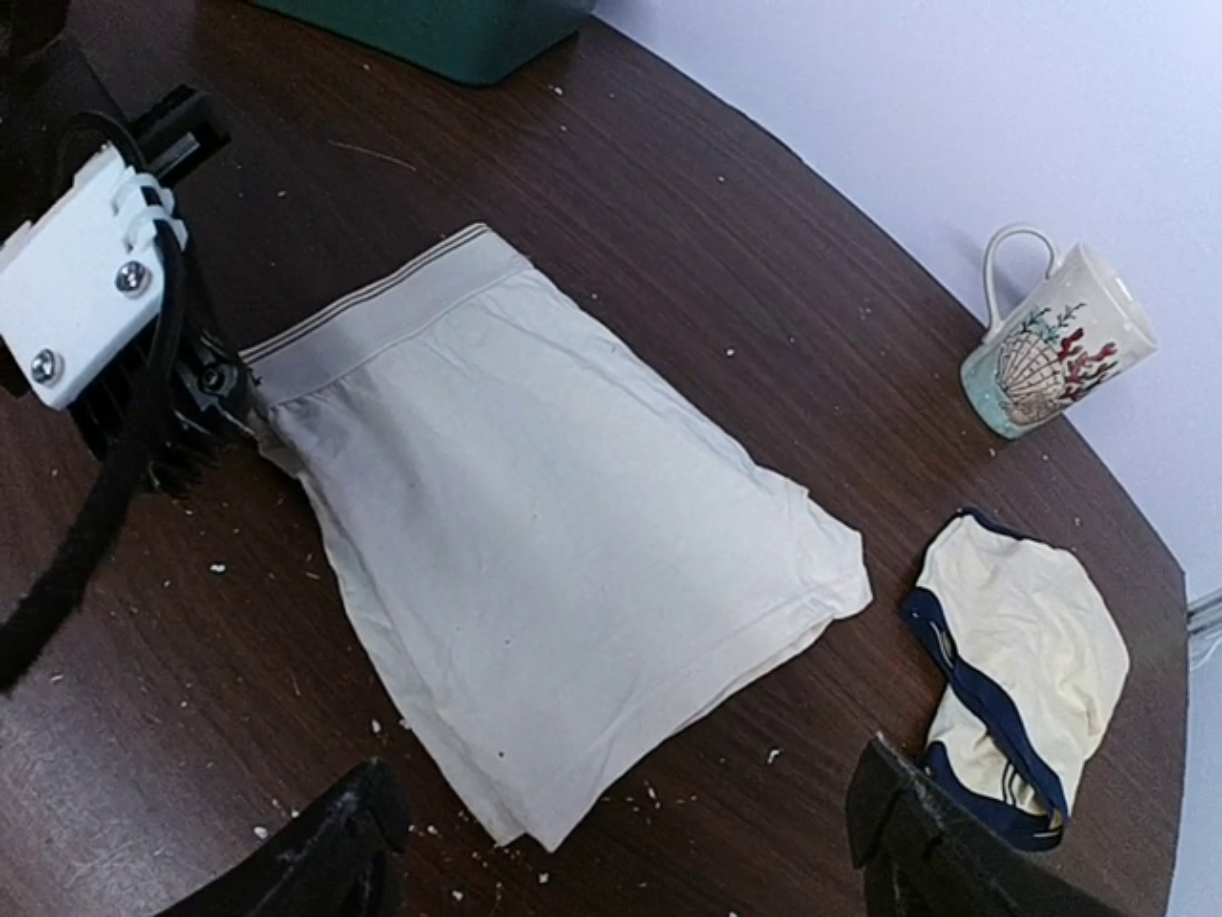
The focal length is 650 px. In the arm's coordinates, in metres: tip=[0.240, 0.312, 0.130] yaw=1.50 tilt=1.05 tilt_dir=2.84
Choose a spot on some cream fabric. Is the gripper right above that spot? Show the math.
Cream fabric: at (569, 564)
Where the gripper would land: (492, 816)
Offset right in the picture ≈ 0.022 m
Offset up in the picture ≈ 0.092 m
Picture right, in the arm's axes = (cos(yaw), sin(yaw)) = (cos(1.50), sin(1.50)) = (0.071, 0.997)
Picture up, in the arm's axes = (-sin(yaw), cos(yaw)) = (-0.997, 0.071)
Move = offset right × picture right + offset up × picture up = 0.022 × (0.071, 0.997) + 0.092 × (-0.997, 0.071) = (-0.090, 0.028) m
Target = tip + move = (0.240, 0.312) + (-0.090, 0.028) = (0.150, 0.340) m
Length of the move = √((-0.090)² + 0.028²) = 0.094 m
Lined up (within 0.02 m)? 0.094 ≥ 0.02, so no
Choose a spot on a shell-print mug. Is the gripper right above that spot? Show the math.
Shell-print mug: at (1079, 329)
Where the gripper would land: (492, 816)
Offset right in the picture ≈ 0.326 m
Offset up in the picture ≈ 0.251 m
Picture right, in the arm's axes = (cos(yaw), sin(yaw)) = (cos(1.50), sin(1.50)) = (0.071, 0.997)
Picture up, in the arm's axes = (-sin(yaw), cos(yaw)) = (-0.997, 0.071)
Move = offset right × picture right + offset up × picture up = 0.326 × (0.071, 0.997) + 0.251 × (-0.997, 0.071) = (-0.227, 0.343) m
Target = tip + move = (0.240, 0.312) + (-0.227, 0.343) = (0.013, 0.655) m
Length of the move = √((-0.227)² + 0.343²) = 0.411 m
Lined up (within 0.02 m)? 0.411 ≥ 0.02, so no
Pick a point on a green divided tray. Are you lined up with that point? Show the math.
Green divided tray: at (472, 42)
Where the gripper would land: (492, 816)
Offset right in the picture ≈ -0.075 m
Offset up in the picture ≈ 0.409 m
Picture right, in the arm's axes = (cos(yaw), sin(yaw)) = (cos(1.50), sin(1.50)) = (0.071, 0.997)
Picture up, in the arm's axes = (-sin(yaw), cos(yaw)) = (-0.997, 0.071)
Move = offset right × picture right + offset up × picture up = -0.075 × (0.071, 0.997) + 0.409 × (-0.997, 0.071) = (-0.413, -0.046) m
Target = tip + move = (0.240, 0.312) + (-0.413, -0.046) = (-0.173, 0.266) m
Length of the move = √((-0.413)² + (-0.046)²) = 0.416 m
Lined up (within 0.02 m)? 0.416 ≥ 0.02, so no
